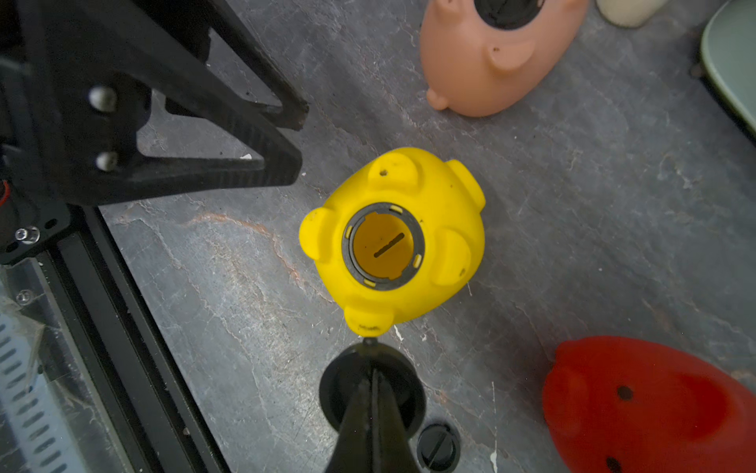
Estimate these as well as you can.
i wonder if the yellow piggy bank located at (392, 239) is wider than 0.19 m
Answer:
no
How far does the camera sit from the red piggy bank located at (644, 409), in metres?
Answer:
0.146
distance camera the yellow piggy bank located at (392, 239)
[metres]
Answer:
0.153
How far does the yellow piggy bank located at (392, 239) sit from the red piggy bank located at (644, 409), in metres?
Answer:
0.164
